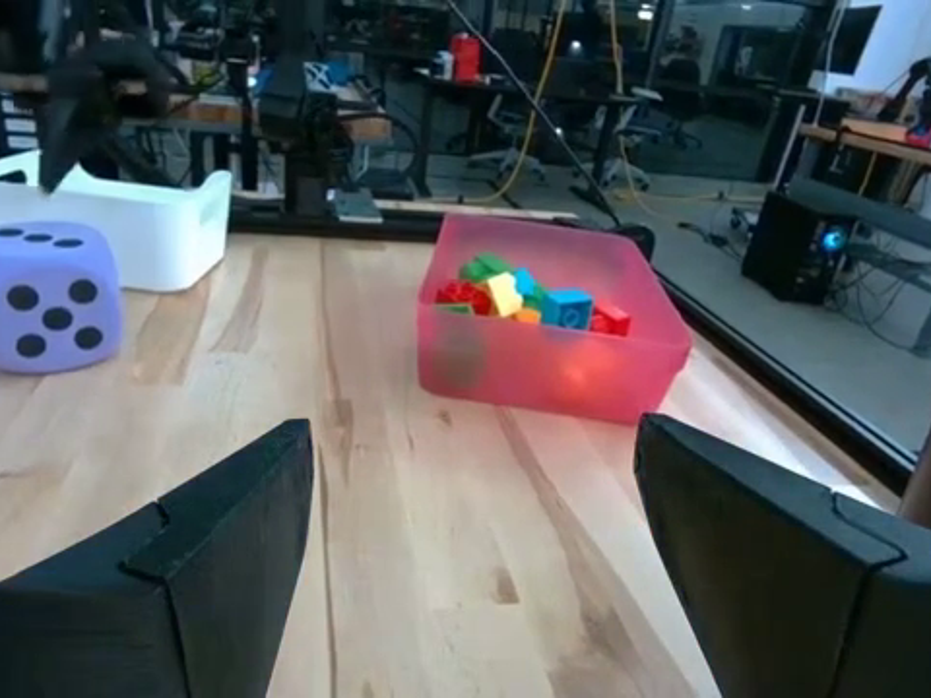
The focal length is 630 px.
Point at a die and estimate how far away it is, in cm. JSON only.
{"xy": [41, 268], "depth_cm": 38.7}
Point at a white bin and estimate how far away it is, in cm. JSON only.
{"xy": [163, 223], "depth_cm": 51.4}
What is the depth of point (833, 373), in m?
2.359
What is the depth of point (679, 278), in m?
3.173
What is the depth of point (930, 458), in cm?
23.8
